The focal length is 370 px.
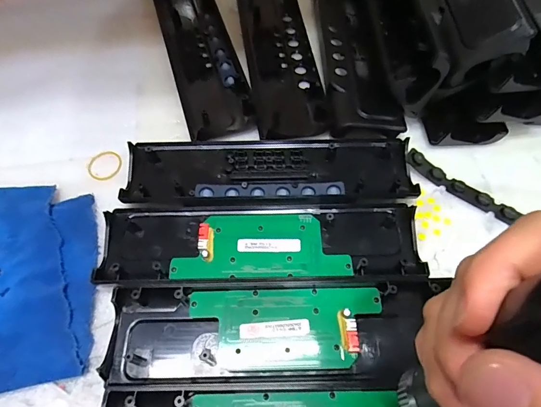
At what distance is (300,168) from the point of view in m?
0.333

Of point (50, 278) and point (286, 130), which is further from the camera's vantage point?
point (286, 130)

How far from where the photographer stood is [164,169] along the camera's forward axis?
1.116 feet

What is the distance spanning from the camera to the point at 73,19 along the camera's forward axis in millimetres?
417

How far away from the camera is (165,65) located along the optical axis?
0.392m

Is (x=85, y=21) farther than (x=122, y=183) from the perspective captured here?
Yes

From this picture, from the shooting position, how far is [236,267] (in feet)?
0.941

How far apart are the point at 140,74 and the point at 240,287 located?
25.1 centimetres

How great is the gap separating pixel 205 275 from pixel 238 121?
15.5 centimetres

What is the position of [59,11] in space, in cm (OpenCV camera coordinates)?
(-23.7, -21.5, 42.1)

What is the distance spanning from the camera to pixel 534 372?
3.48 inches

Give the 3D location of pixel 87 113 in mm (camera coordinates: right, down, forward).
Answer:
(-181, -89, 369)

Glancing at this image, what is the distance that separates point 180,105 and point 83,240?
158 millimetres

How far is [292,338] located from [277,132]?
0.182 m

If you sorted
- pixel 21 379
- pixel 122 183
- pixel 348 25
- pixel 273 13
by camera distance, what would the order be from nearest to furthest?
pixel 21 379
pixel 122 183
pixel 348 25
pixel 273 13

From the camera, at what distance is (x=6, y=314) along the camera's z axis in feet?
0.898

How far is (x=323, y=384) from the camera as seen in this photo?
24.9 centimetres

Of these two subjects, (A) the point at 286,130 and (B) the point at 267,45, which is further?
(B) the point at 267,45

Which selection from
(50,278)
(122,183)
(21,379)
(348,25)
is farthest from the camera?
(348,25)

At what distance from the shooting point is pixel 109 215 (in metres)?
0.303

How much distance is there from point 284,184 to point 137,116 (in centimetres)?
16.4

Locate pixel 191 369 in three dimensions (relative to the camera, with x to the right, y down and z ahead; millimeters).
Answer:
(-54, 115, 259)

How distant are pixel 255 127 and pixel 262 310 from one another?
17.4 cm
